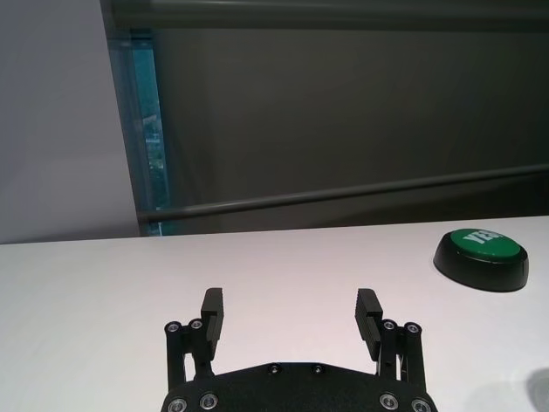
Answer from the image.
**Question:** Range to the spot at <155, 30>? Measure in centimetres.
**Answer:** 49.8 centimetres

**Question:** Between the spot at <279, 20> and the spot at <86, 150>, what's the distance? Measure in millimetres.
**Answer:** 358 millimetres

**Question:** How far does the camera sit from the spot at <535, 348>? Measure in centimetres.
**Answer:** 26.3 centimetres

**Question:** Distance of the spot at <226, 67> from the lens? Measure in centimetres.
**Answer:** 56.1 centimetres

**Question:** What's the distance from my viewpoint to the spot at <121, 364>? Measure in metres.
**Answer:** 0.258 metres

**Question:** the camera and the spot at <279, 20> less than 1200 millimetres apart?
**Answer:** yes

